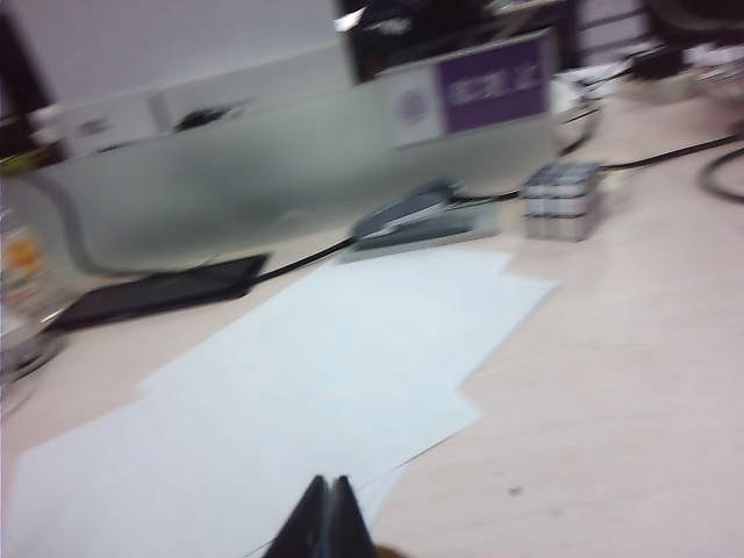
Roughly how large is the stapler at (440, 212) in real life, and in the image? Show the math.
True size: about 16.4 cm
Edges: (354, 228), (489, 203)
Apparent size = sqrt((489 - 354)^2 + (228 - 203)^2) = 137 px
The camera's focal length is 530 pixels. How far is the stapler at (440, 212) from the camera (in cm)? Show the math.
Distance from the camera = focal length * true size / apparent size = 530 * 16.4 / 137 = 63.4 cm
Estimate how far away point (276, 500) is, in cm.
31.3
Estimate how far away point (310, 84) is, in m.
0.741
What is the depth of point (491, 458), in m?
0.301
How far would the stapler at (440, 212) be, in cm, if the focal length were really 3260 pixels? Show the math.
Distance from the camera = focal length * true size / apparent size = 3260 * 16.4 / 137 = 390.2 cm
